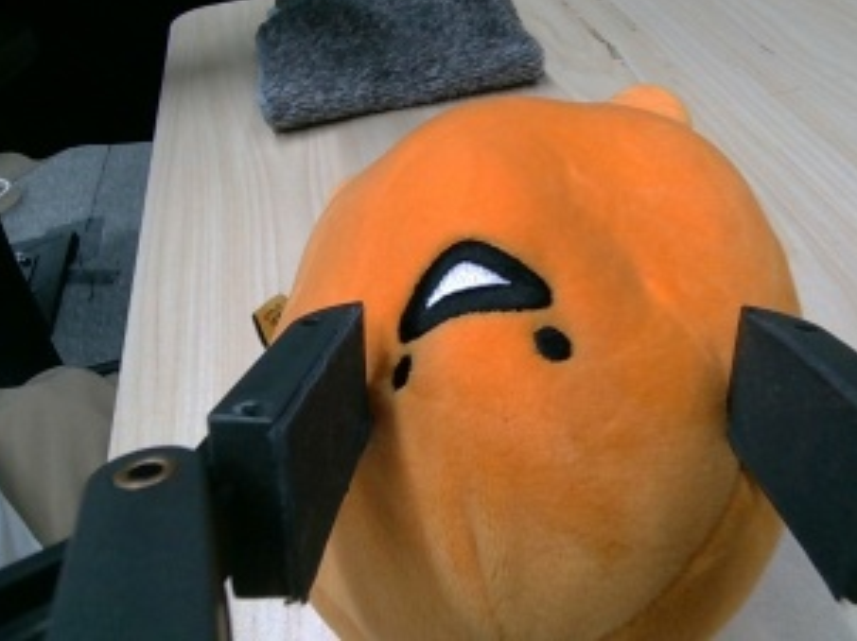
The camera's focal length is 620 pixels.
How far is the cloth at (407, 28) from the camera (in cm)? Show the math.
True size ≈ 15.0 cm
Edge pixels: (259, 57), (515, 8)
Apparent size = sqrt((515 - 259)^2 + (57 - 8)^2) = 261 px
Distance = focal length * true size / apparent size = 620 * 15.0 / 261 = 35.6 cm
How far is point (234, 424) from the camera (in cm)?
6.3
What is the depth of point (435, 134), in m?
0.11
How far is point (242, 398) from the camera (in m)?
0.07
